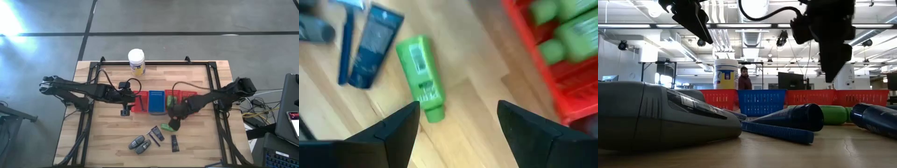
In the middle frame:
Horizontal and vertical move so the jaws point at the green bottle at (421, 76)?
0.039 m to the left, then 0.005 m up.
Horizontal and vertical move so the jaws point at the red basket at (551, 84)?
0.067 m to the right, then 0.016 m up.
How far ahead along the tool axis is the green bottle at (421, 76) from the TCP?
About 0.061 m.
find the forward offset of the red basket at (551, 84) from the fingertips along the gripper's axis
About 0.010 m.
